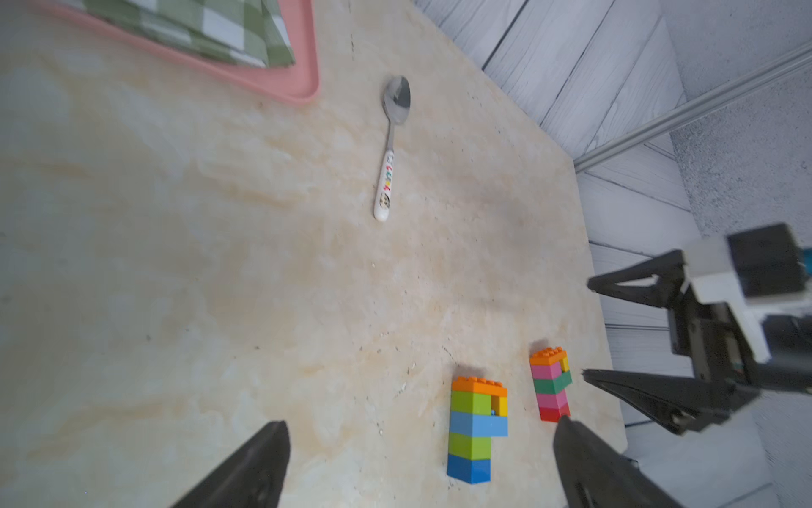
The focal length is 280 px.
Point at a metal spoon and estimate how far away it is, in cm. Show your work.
Location: (388, 149)
Edge pixels: (387, 219), (398, 75)
Apparent span = √((398 − 387)² + (219 − 75)²) = 144 px
Actual span ≈ 17.1 cm
Distance = focal length × actual span ÷ apparent span = 280 × 17.1 ÷ 144 = 33.2 cm
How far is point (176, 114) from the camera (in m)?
0.198
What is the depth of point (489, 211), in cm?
45.1
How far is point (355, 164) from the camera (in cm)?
29.2
